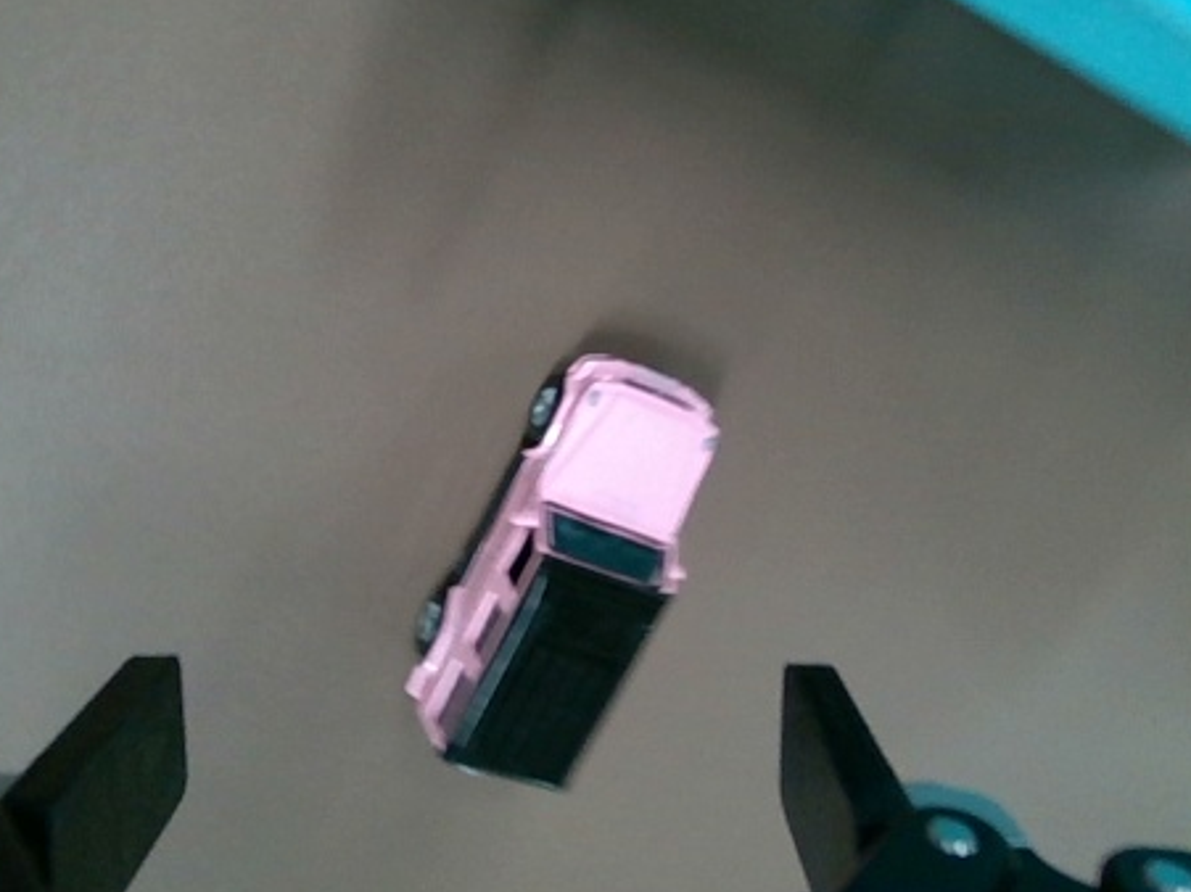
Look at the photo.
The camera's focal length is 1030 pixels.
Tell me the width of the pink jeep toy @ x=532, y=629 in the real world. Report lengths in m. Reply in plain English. The pink jeep toy @ x=532, y=629 is approximately 0.06 meters in width.
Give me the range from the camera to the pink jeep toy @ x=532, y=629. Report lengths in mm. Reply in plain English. The depth of the pink jeep toy @ x=532, y=629 is 293 millimeters.
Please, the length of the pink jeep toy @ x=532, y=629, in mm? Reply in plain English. Measured along its longest side, the pink jeep toy @ x=532, y=629 is about 130 millimeters.
